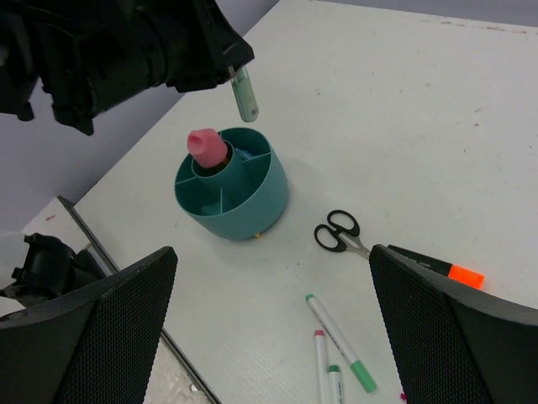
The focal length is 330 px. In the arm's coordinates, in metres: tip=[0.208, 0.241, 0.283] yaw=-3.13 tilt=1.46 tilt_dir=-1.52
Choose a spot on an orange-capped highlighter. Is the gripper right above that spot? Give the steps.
Orange-capped highlighter: pixel (475, 277)
Spot straight below the gripper: (362, 348)
Offset right in the image ≈ 0.129 m
Offset up in the image ≈ 0.060 m
Image right, in the arm's axes = (cos(yaw), sin(yaw)) = (cos(-3.13), sin(-3.13)) = (-1.000, -0.012)
Image up, in the arm's axes = (-sin(yaw), cos(yaw)) = (0.012, -1.000)
Move = offset right × image right + offset up × image up = 0.129 × (-1.000, -0.012) + 0.060 × (0.012, -1.000) = (-0.128, -0.062) m
New position = tip + move = (0.208, 0.241) + (-0.128, -0.062) = (0.080, 0.179) m
Distance to move = √((-0.128)² + (-0.062)²) = 0.142 m
Lined up (within 0.02 m)? 0.142 ≥ 0.02, so no
